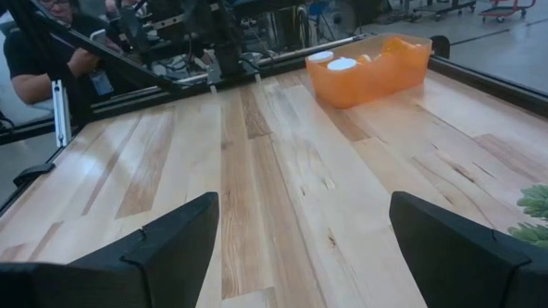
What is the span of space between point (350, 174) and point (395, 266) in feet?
0.422

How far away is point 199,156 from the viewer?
1.488ft

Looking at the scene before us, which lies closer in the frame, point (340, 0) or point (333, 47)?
point (333, 47)

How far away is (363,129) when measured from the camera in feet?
1.385

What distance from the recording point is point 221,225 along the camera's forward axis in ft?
1.041

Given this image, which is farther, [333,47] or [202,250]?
[333,47]

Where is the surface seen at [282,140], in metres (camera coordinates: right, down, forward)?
(0.013, -0.021, 0.444)

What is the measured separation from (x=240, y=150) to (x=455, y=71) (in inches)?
15.37

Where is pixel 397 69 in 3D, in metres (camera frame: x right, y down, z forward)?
(0.203, -0.138, 0.482)

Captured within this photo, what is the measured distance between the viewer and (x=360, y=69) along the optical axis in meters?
0.465

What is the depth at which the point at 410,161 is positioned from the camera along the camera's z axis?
34.1 cm

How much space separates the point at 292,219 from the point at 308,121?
214mm

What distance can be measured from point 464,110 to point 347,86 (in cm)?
16.9

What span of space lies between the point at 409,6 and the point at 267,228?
5.483 meters

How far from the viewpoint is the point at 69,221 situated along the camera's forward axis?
381 millimetres

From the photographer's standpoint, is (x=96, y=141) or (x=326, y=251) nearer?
(x=326, y=251)

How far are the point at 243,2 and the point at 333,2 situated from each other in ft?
13.131

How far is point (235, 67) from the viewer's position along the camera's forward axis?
703mm

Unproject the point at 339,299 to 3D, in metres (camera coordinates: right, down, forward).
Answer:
(0.049, 0.109, 0.222)

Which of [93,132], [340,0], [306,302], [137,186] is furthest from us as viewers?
[340,0]

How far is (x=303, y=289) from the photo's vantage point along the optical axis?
0.235 metres

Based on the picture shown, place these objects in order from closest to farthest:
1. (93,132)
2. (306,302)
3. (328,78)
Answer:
(306,302), (328,78), (93,132)

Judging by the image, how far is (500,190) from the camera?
0.276 metres
